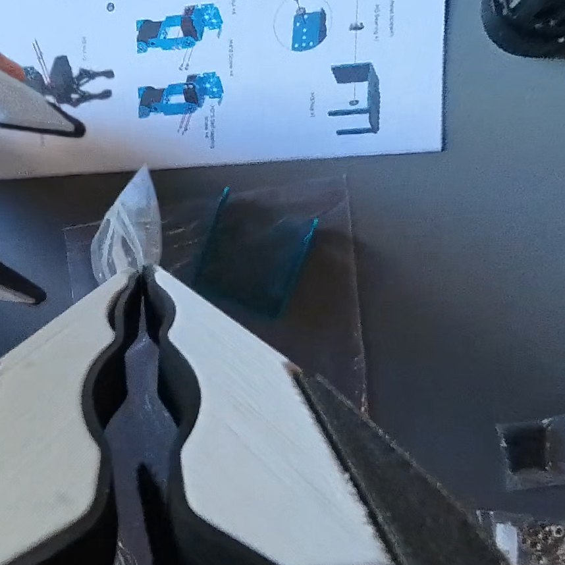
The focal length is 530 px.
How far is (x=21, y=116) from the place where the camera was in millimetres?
167

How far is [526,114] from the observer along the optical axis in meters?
0.348

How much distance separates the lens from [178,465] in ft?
0.246

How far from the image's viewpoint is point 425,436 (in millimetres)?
342

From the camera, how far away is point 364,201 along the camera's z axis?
0.342 m

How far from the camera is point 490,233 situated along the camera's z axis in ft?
1.135

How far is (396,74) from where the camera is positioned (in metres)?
0.343

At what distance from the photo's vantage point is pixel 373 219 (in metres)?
0.342

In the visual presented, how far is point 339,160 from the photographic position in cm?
34.1
